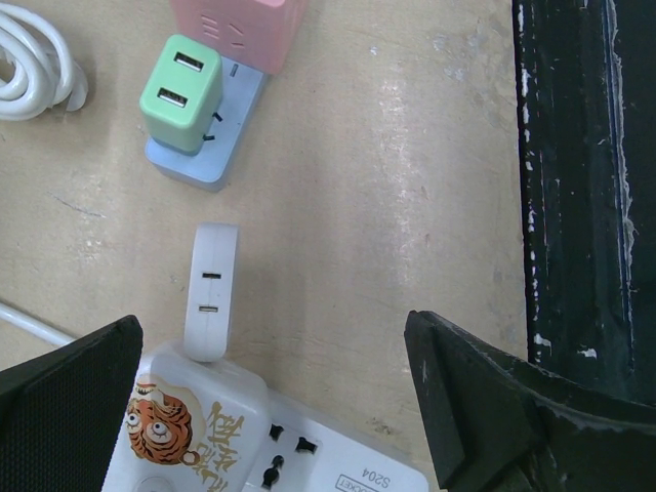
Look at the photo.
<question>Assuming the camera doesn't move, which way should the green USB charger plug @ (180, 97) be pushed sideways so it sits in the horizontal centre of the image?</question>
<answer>right</answer>
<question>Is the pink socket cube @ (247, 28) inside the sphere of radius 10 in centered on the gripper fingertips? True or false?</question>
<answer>True.</answer>
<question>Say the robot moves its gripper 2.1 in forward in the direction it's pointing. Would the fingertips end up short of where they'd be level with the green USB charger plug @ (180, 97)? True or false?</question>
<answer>True.</answer>
